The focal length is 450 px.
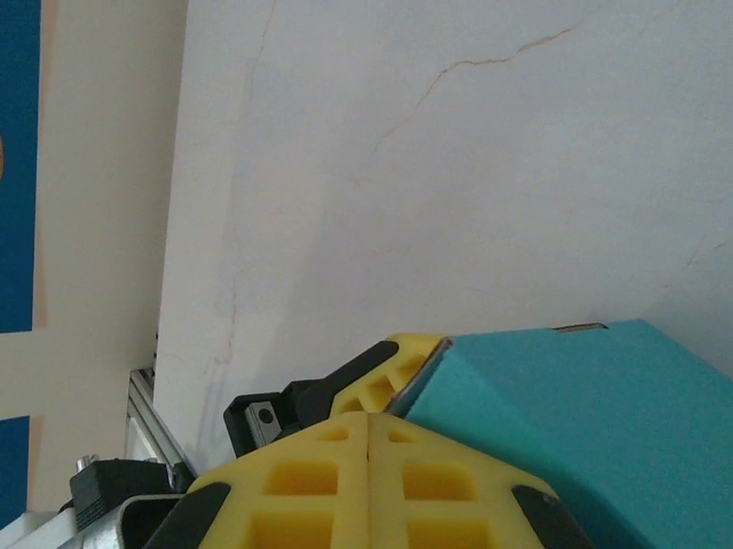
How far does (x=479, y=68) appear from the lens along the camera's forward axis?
22.7 cm

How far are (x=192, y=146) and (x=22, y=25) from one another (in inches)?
8.86

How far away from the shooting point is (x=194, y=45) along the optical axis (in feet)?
1.643

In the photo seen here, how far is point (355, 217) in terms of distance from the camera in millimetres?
298

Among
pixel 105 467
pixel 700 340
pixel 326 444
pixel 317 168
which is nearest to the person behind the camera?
pixel 326 444

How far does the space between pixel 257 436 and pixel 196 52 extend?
0.476 metres

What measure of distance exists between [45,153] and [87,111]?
7.2cm

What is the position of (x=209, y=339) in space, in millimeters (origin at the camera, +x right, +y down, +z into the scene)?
(-164, 68, 474)

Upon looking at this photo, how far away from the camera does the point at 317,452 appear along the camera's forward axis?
7.3 cm

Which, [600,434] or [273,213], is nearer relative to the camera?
[600,434]

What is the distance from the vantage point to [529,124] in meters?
0.208

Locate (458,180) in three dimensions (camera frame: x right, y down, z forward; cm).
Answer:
(5.0, -5.0, 23.7)

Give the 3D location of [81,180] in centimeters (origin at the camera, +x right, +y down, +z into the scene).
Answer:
(-35.9, -12.0, 56.7)

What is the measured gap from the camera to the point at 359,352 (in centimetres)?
29.6

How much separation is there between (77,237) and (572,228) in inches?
23.85

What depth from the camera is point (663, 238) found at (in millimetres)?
168

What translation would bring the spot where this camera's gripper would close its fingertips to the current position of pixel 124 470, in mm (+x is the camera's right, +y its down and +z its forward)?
(-62, 16, 19)

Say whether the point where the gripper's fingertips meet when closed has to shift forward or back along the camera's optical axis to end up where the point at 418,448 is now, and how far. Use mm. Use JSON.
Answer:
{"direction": "back", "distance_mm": 19}

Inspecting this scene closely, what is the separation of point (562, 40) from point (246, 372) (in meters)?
0.348

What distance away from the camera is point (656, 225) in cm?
17.0

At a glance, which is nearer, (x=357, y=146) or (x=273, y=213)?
(x=357, y=146)

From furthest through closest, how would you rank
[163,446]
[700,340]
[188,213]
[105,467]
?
1. [163,446]
2. [188,213]
3. [700,340]
4. [105,467]

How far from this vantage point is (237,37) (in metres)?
0.424

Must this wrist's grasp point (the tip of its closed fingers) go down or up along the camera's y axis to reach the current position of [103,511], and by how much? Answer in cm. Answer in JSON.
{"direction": "down", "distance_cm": 1.9}

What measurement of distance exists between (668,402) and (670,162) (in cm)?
10.1

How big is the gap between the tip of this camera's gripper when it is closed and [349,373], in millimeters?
47

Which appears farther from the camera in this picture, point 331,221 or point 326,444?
point 331,221
